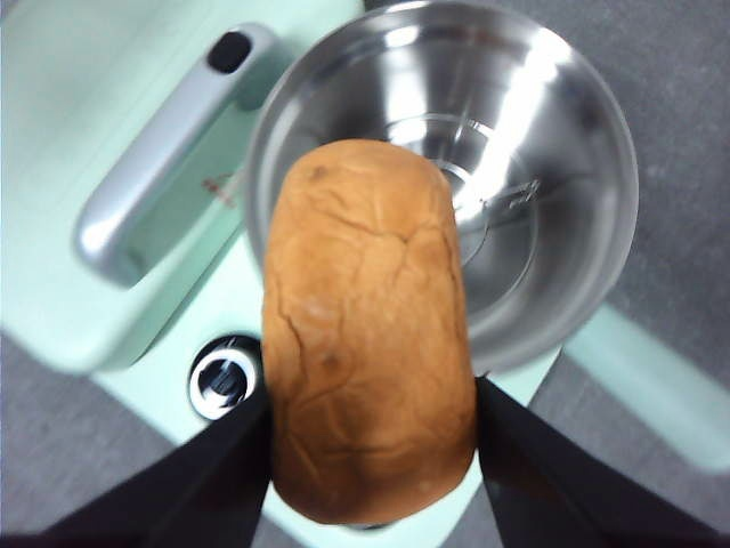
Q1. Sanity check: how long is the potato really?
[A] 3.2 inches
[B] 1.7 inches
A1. [A]

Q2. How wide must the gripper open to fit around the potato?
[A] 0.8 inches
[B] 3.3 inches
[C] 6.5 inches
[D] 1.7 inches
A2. [D]

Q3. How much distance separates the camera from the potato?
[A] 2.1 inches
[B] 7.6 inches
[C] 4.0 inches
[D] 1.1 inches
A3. [C]

